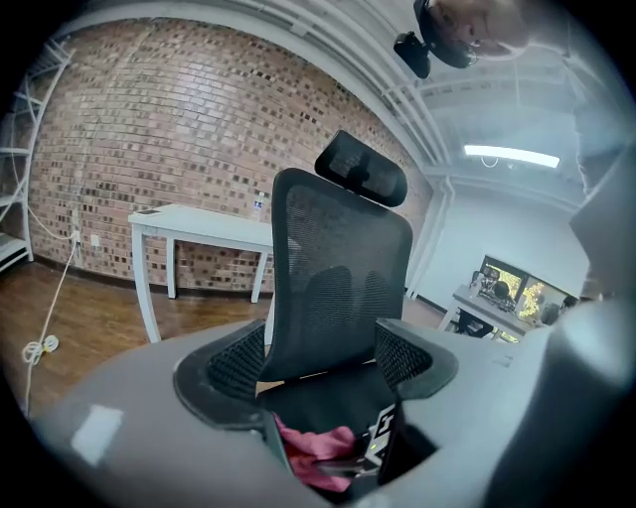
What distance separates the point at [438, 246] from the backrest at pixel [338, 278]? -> about 317.8 centimetres
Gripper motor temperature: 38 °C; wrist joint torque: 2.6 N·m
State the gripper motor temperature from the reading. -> The gripper motor temperature is 38 °C.
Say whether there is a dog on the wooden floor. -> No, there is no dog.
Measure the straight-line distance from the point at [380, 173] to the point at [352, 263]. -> about 31.9 centimetres
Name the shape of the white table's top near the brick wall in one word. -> Rectangular
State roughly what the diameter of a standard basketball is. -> A standard basketball is about 24 centimetres in diameter.
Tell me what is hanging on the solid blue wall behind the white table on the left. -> The wall behind that white table is not solid blue; it is made of reddish-brown brick.
